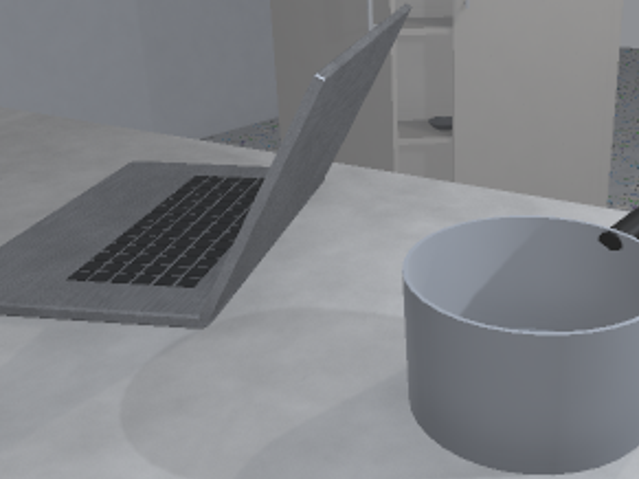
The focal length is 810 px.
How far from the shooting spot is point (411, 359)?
1.667ft

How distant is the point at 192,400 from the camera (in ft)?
1.852

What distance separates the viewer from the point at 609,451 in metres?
0.463

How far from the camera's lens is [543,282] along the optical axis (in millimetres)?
589

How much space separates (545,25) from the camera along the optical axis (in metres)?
1.978

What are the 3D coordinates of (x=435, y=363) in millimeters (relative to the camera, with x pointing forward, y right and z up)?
(475, 69, -73)

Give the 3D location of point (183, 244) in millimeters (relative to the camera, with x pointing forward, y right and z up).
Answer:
(772, -122, -4)

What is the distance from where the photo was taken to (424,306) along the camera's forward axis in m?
0.468

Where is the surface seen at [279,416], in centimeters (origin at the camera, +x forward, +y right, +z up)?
(54.0, -2.4, -11.4)

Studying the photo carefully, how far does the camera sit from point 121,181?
3.112 ft

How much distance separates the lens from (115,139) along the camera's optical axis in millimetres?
1146

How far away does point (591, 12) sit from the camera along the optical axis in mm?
1962
